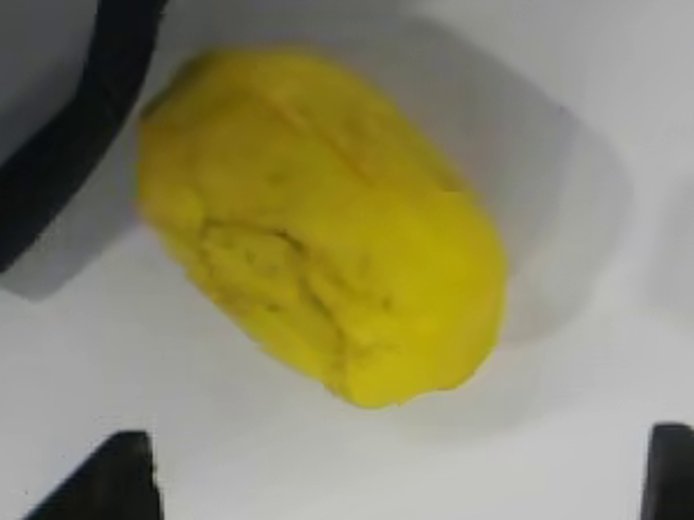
From this vantage point, how far off is the yellow lemon at (322, 225)? Tell me briefly. 20.0 cm from the camera.
For this image, determine the depth of the spot at (676, 410). Tell me briefly. Roughly 23.0 cm.
Along the viewing direction, how far away is the spot at (368, 114)? Tell me briefly. Estimated at 21.1 cm.
Need depth of the spot at (644, 65) from the camera. Tell me briefly. The camera is 23.4 cm from the spot at (644, 65).
